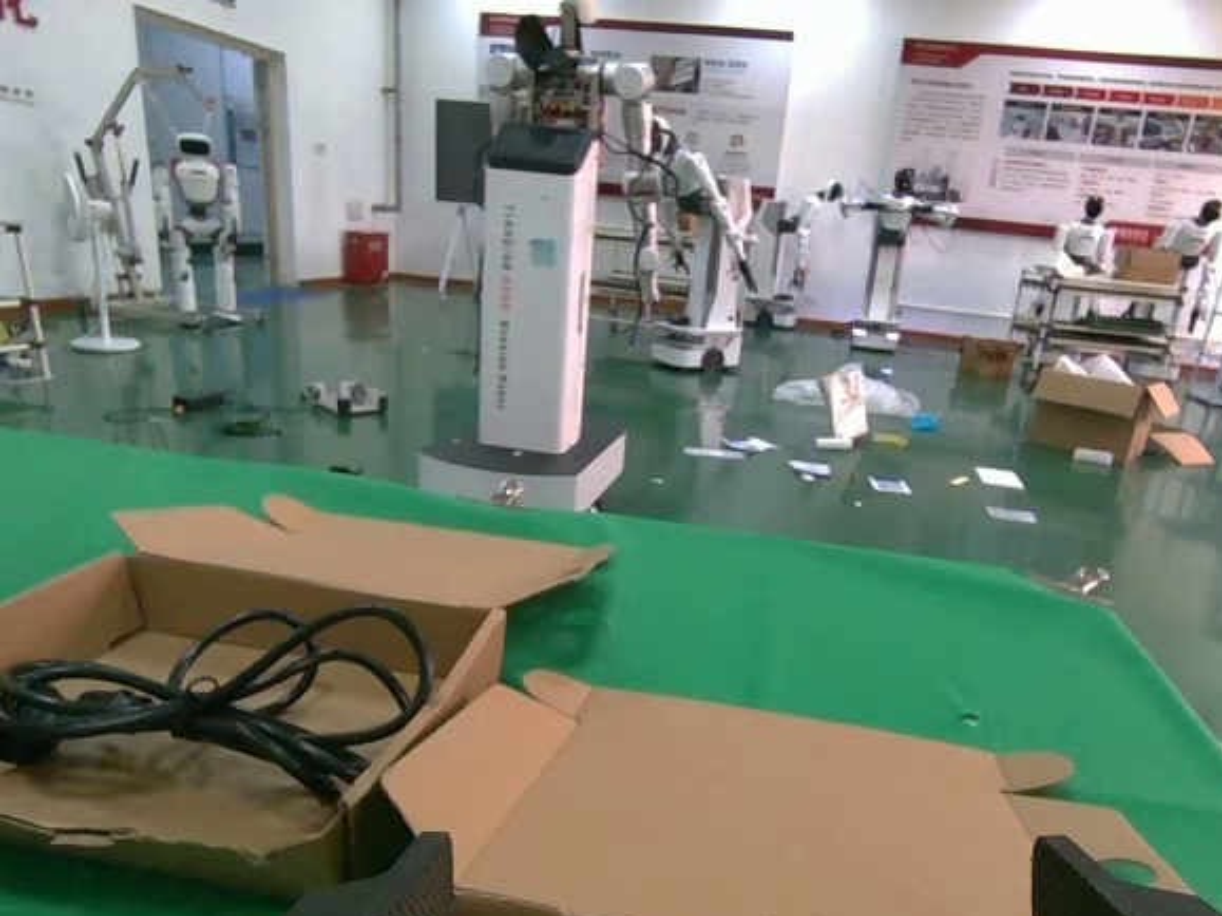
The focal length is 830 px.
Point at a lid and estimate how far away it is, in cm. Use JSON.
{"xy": [444, 560], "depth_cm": 62.3}
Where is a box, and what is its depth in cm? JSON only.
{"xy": [161, 803], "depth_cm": 38.2}
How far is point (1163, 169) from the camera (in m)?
6.114
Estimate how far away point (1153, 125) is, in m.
6.051
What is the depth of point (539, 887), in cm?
29.3
